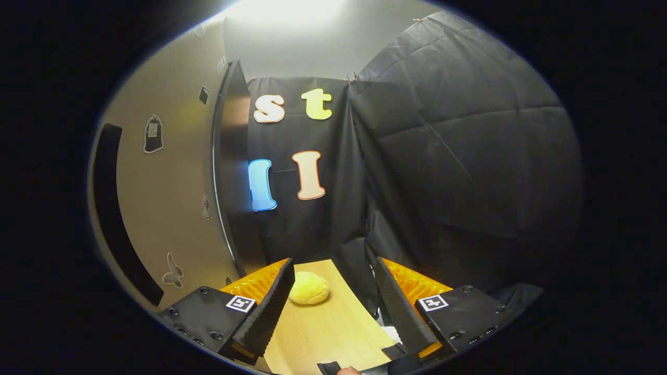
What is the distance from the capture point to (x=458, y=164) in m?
0.36

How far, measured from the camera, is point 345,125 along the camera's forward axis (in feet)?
2.95

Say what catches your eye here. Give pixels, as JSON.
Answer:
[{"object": "tabletop", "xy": [328, 333]}, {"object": "open door", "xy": [167, 198]}]

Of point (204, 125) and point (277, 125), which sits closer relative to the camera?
point (204, 125)

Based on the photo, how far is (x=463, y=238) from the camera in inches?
15.05

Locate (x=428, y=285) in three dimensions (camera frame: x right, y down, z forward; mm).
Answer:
(64, 73, 82)

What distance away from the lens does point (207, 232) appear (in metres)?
0.23

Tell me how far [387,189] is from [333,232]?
42.9 centimetres

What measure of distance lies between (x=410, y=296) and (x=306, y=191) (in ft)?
2.72

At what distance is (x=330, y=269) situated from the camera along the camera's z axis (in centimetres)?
71.5

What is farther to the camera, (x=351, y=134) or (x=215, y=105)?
(x=351, y=134)

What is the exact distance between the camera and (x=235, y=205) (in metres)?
0.39

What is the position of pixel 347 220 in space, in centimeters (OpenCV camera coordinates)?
(7.6, 18.6, 91.0)

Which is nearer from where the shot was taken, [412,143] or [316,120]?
[412,143]

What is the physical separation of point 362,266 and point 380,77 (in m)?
1.14

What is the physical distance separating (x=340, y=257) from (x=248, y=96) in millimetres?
1061

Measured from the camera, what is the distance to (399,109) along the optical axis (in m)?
0.53

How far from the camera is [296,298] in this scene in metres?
0.45
